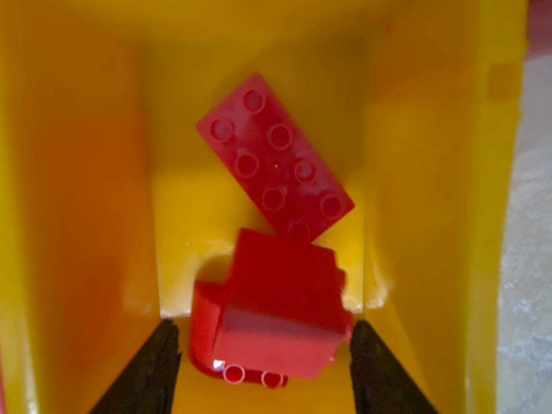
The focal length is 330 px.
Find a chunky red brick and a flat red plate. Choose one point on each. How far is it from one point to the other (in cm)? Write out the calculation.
Chunky red brick: at (277, 308), depth ≈ 10.4 cm
Flat red plate: at (275, 158), depth ≈ 12.7 cm
Gap across the image ≈ 4.5 cm
Depth gap = 12.7 - 10.4 = 2.3 cm
Distance = √(gap across the image² + depth gap²) = √(4.5² + 2.3²) = 5.1 cm
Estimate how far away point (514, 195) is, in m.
0.15
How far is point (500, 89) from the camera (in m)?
0.07
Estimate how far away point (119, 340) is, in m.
0.12
